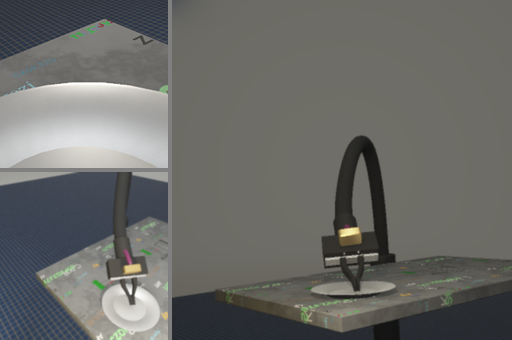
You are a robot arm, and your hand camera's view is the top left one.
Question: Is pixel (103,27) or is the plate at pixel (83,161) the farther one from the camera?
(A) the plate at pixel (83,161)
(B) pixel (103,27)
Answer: (B)

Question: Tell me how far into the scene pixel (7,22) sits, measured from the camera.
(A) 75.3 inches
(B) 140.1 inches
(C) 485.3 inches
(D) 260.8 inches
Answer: (A)

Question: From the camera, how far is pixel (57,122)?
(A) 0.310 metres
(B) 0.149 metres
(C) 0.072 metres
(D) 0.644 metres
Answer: (B)

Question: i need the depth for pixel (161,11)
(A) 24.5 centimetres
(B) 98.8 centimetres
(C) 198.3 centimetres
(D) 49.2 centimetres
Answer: (C)

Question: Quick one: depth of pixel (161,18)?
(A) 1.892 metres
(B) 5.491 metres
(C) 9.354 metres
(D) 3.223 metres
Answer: (A)

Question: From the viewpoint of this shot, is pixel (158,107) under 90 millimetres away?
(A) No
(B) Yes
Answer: (A)

